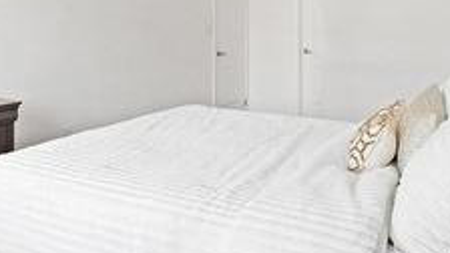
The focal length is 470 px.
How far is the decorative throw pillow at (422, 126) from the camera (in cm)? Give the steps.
Opposite edges: (445, 100), (395, 159)
True span ≈ 28.0 cm
Span in pixels = √((445 − 395)² + (159 − 100)²) = 77 px
Distance from the camera = focal length × true span / span in pixels = 470 × 28.0 / 77 = 170.9 cm
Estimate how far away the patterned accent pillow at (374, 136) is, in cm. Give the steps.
Opposite edges: (401, 103), (349, 169)
True span ≈ 31.6 cm
Span in pixels = √((401 − 349)² + (169 − 103)²) = 84 px
Distance from the camera = focal length × true span / span in pixels = 470 × 31.6 / 84 = 176.8 cm
